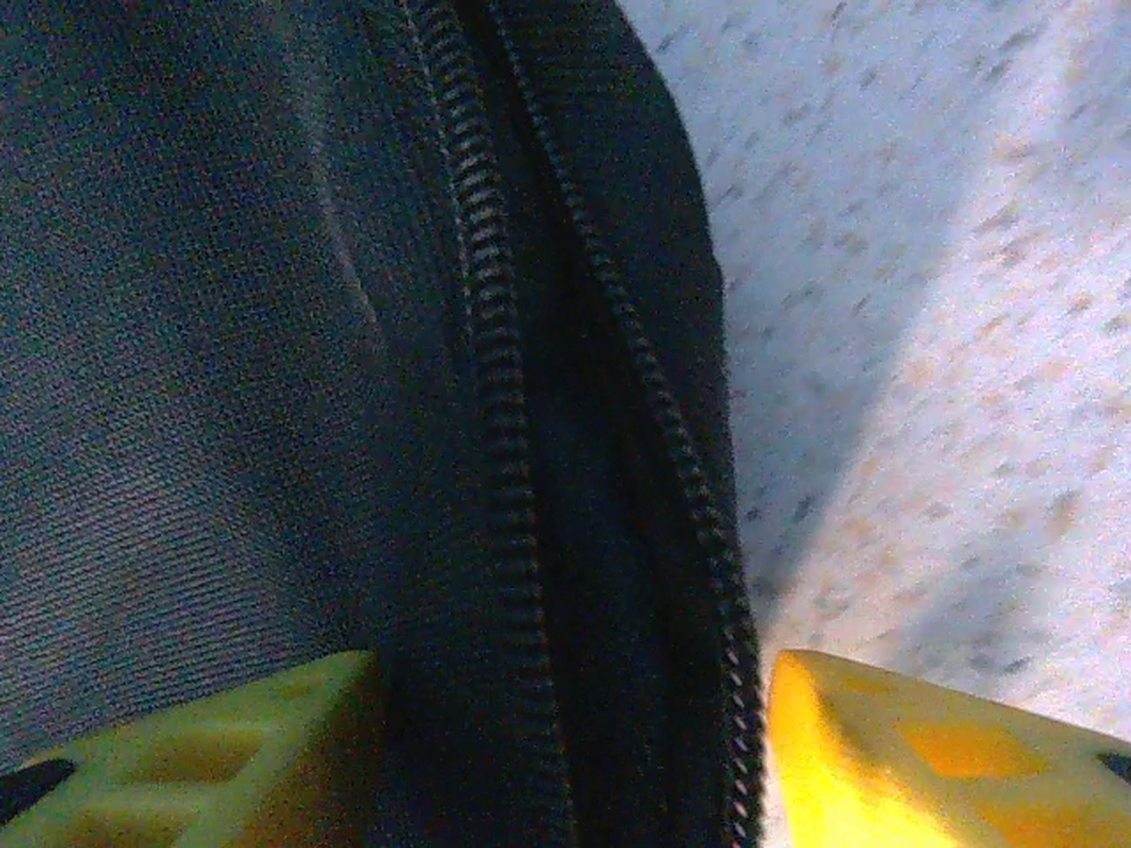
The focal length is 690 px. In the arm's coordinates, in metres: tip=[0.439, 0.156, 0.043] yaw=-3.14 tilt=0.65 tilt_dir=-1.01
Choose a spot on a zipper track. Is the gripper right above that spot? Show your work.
Zipper track: pixel (485, 354)
Where the gripper would land: (578, 687)
Error right in the picture ≈ -0.006 m
Error up in the picture ≈ 0.043 m
Picture right, in the arm's axes = (cos(yaw), sin(yaw)) = (cos(-3.14), sin(-3.14)) = (-1.000, -0.002)
Picture up, in the arm's axes = (-sin(yaw), cos(yaw)) = (0.002, -1.000)
Move = error right * picture right + error up * picture up = -0.006 * (-1.000, -0.002) + 0.043 * (0.002, -1.000) = (0.006, -0.043) m
New position = tip + move = (0.439, 0.156) + (0.006, -0.043) = (0.445, 0.113) m
Length of the move = sqrt(0.006^2 + (-0.043)^2) = 0.043 m
Lined up (within 0.02 m)? 0.043 >= 0.02, so no
